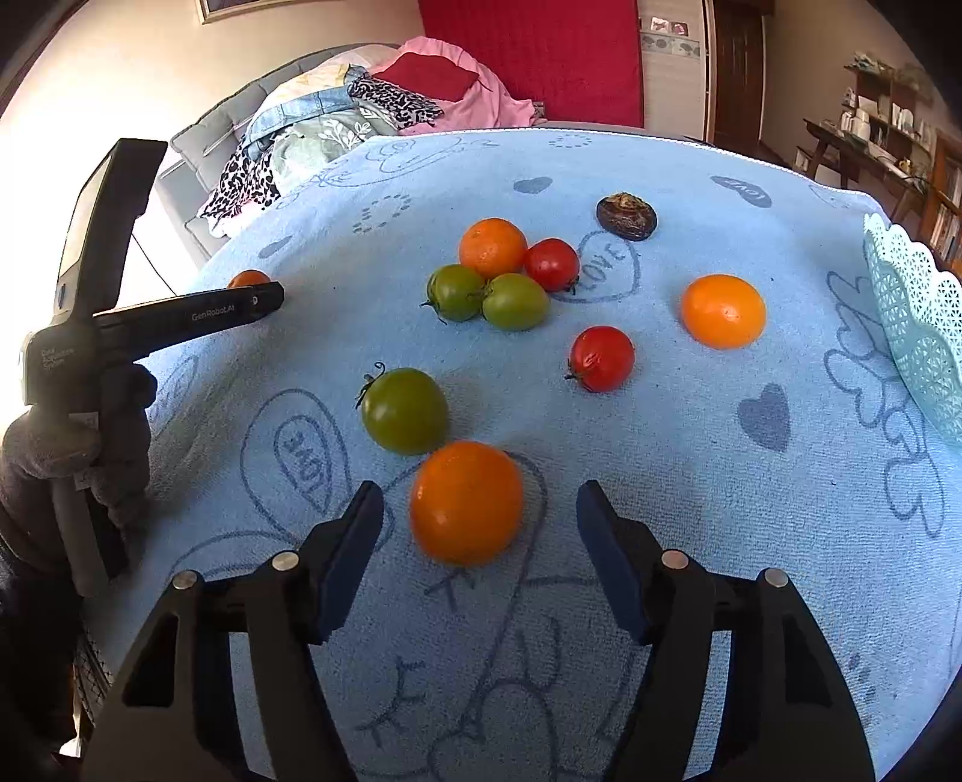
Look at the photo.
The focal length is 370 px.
To hold on to the part of the blue cloth at [789, 452] with a single half-width crop, which side should I cut away, right or left?
left
Once the picture is rotated 180 degrees, which would have the smaller top-origin y pixel value, the dark brown wrinkled fruit at [626, 215] or the red tomato at [602, 351]?
the red tomato
With x growing to the right, is centre_x minus the dark brown wrinkled fruit at [626, 215]'s x less than zero?
yes
